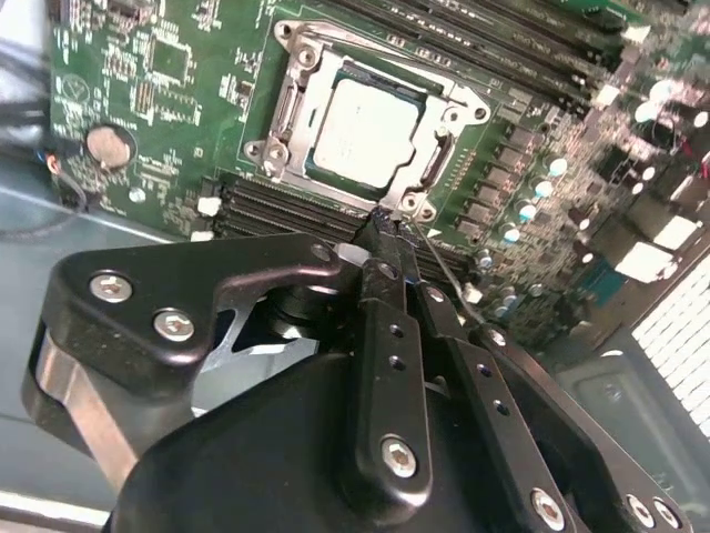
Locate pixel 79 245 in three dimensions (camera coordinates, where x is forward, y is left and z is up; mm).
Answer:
(215, 135, 9)

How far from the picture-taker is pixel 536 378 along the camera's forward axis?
10.6 centimetres

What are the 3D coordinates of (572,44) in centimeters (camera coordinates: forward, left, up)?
(18.3, -9.3, 9.2)

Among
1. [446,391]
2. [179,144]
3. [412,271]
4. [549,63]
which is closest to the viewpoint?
[446,391]

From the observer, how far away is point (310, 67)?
0.189 m

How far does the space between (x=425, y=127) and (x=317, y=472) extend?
170 millimetres

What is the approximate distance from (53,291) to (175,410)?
0.085 ft

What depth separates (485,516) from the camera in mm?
66

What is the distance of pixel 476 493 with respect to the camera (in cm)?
6.9

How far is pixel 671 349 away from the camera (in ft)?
0.662

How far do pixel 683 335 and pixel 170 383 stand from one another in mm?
223

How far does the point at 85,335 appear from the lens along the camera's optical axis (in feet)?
0.213

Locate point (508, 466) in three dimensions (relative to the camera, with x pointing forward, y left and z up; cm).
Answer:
(6.8, -2.4, -3.1)

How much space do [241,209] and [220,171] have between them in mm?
22

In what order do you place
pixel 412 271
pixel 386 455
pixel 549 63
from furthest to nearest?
pixel 549 63 → pixel 412 271 → pixel 386 455

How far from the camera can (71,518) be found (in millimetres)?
123

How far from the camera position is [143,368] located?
0.065m

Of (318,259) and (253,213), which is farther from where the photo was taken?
(253,213)

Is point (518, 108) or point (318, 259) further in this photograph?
point (518, 108)

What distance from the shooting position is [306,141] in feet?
0.674

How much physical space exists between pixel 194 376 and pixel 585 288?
0.243m

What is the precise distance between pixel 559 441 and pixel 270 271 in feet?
0.236

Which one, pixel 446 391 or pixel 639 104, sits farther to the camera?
pixel 639 104
